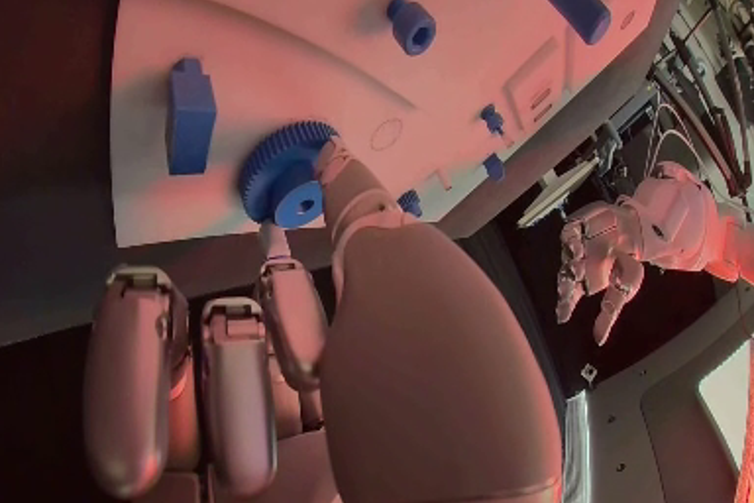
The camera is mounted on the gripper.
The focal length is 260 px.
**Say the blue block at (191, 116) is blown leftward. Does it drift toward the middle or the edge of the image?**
The edge.

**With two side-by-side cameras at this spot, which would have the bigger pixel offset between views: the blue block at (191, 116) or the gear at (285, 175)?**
The blue block.

